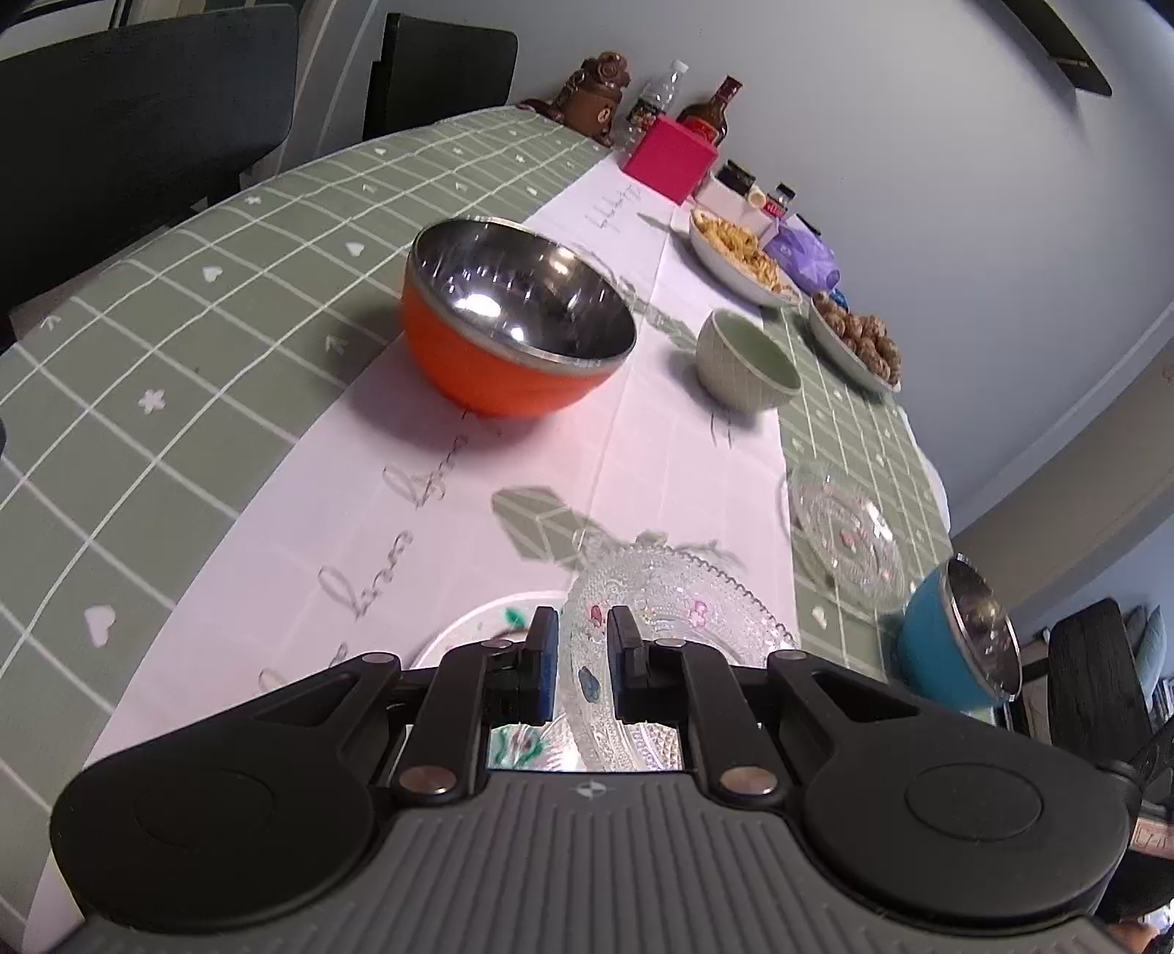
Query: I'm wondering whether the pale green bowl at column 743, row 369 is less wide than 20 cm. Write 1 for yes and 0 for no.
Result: 1
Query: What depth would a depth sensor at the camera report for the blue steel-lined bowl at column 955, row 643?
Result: 29.4 cm.
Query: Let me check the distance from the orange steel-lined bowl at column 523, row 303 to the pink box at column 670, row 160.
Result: 64.0 cm.
